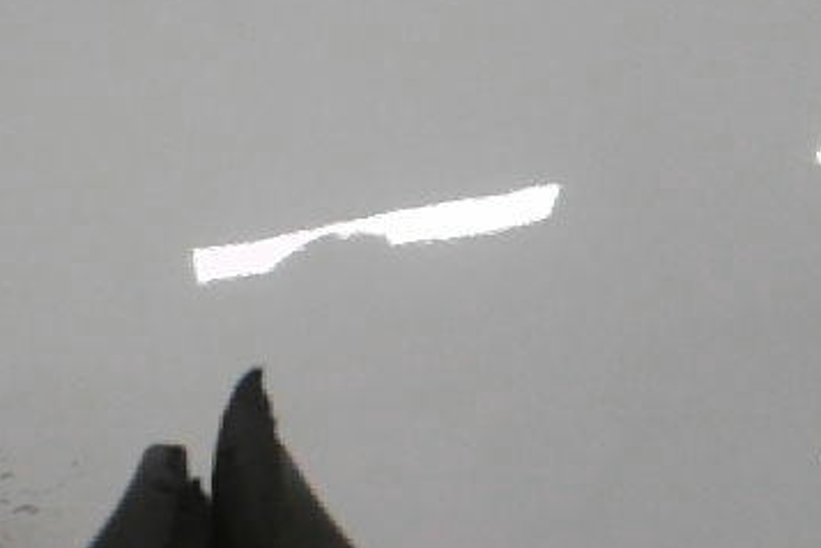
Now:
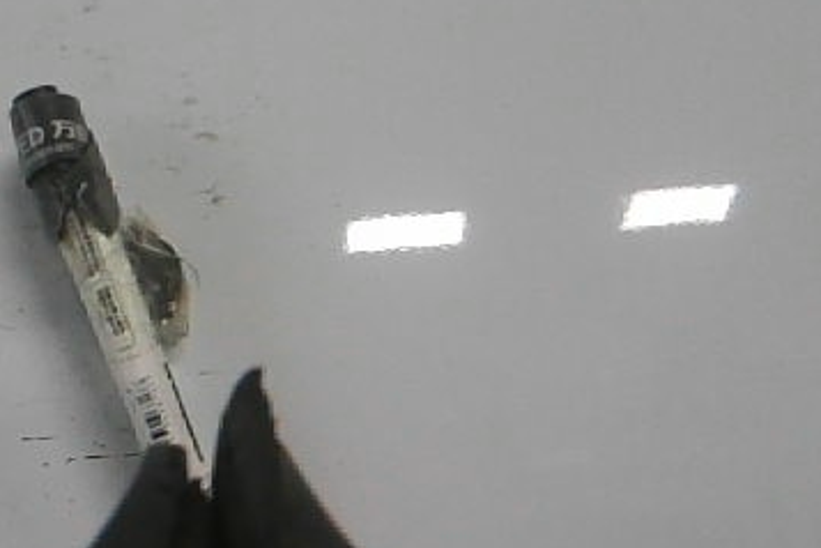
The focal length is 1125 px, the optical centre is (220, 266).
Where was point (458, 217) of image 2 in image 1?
out of view
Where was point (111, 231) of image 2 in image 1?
out of view
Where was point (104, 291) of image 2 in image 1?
out of view
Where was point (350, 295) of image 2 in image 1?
out of view
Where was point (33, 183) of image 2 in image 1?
out of view
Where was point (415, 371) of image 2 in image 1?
out of view
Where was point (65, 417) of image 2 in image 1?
out of view
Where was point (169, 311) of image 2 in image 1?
out of view
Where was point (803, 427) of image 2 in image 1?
out of view
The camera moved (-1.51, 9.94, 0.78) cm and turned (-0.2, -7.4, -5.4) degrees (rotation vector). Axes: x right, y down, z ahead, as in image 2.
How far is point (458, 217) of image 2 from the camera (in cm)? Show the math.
Match in image 1: out of view, so can't triangulate
Depth ≈ 31.2 cm
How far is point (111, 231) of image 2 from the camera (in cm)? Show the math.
Match in image 1: out of view, so can't triangulate
Depth ≈ 29.0 cm
